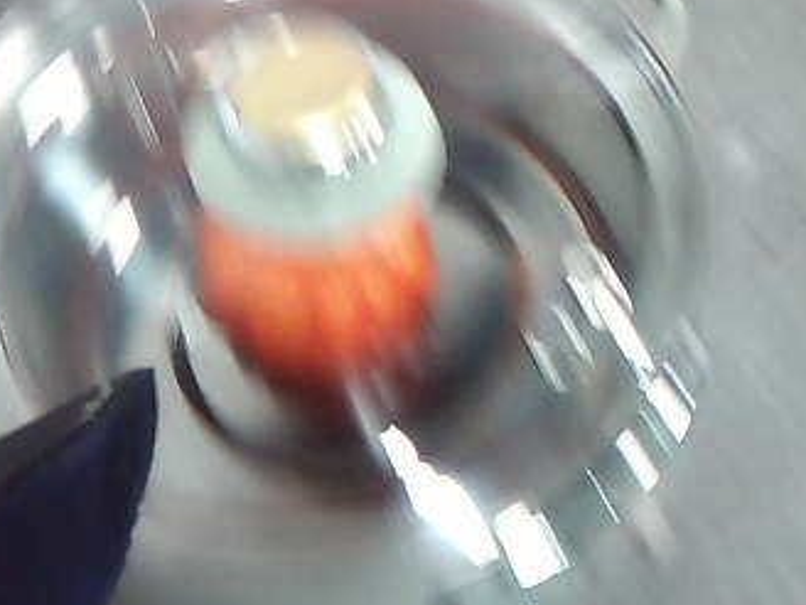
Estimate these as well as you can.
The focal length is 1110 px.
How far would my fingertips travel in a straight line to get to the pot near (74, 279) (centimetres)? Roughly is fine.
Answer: around 29 centimetres
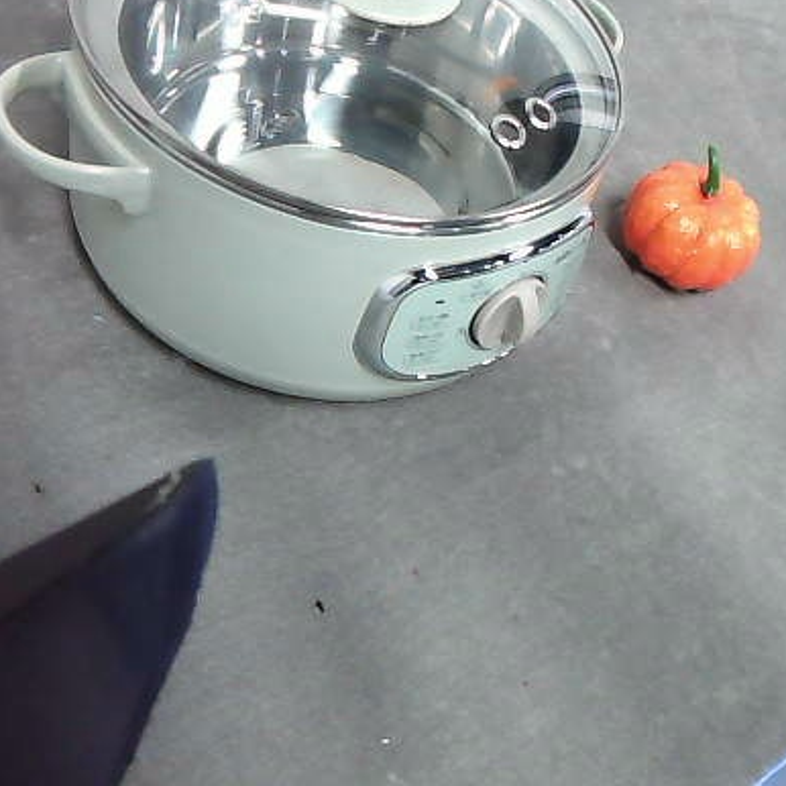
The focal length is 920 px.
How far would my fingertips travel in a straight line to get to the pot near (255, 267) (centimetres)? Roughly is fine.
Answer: around 25 centimetres
